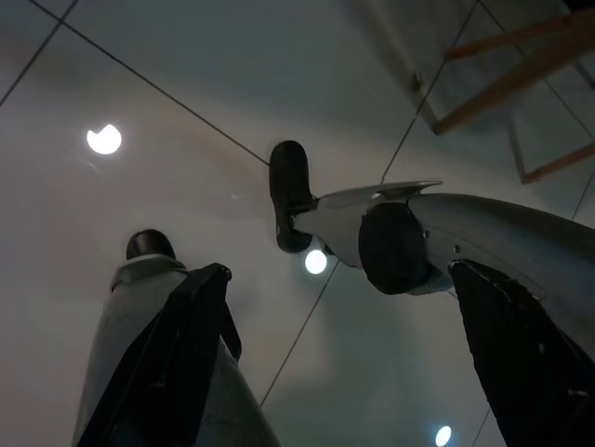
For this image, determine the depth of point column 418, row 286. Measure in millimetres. 299
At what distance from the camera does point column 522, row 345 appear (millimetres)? 79
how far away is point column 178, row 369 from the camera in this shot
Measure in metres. 0.074
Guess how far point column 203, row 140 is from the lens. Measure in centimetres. 60.3
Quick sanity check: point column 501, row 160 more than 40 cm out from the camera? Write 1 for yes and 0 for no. 1
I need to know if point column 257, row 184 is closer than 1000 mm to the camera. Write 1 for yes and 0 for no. 1
